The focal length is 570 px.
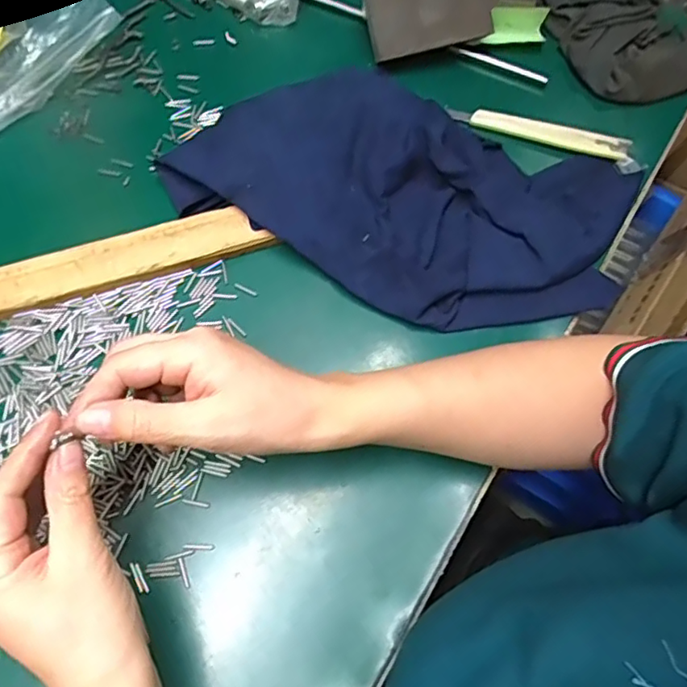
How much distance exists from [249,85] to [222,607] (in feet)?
1.30

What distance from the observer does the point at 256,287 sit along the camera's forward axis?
1.332ft

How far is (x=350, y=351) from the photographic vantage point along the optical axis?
0.40m

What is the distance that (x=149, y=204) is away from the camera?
43.4cm

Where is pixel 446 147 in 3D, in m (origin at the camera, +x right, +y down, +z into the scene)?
(0.077, -0.147, 0.431)

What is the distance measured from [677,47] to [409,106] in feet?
0.90

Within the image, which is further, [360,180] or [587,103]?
[587,103]

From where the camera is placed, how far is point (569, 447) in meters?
0.33

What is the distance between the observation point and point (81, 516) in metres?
0.26

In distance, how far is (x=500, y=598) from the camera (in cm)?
24.7

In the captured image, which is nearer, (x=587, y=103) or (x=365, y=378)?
(x=365, y=378)

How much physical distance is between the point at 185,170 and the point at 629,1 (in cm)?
42.7

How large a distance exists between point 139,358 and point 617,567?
8.85 inches

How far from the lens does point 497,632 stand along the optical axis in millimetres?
236

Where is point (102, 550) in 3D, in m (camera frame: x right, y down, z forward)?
(-0.111, 0.095, 0.264)

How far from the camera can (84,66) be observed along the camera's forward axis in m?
0.47

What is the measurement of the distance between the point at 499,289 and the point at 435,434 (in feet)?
0.45

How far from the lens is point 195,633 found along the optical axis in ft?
1.06

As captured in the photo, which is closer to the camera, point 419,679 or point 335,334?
point 419,679

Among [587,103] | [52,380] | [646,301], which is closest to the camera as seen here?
[52,380]

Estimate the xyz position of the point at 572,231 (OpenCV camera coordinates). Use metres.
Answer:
(0.166, -0.082, 0.418)

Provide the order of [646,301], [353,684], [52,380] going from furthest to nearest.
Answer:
[646,301], [52,380], [353,684]

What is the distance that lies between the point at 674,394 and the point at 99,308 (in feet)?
1.15
